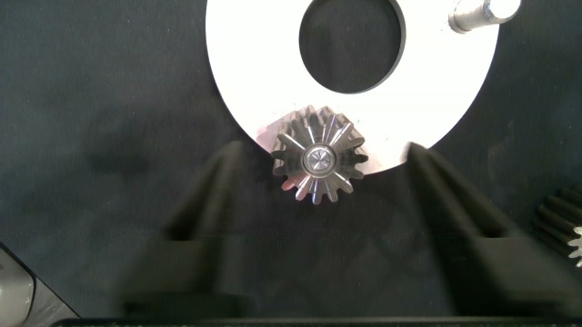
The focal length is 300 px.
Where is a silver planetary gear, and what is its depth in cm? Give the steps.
Position in the image: (316, 153)
Endpoints: (274, 145), (357, 163)
Size in pixels = √((357 − 274)² + (163 − 145)²) = 85 px
Real size ≈ 3.5 cm
Distance = focal length × real size ÷ size in pixels = 300 × 3.5 ÷ 85 = 12.4 cm
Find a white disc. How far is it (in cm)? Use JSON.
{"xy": [409, 110], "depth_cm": 14.6}
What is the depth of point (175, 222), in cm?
8.2
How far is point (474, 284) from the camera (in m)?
0.074
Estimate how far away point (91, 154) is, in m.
0.164
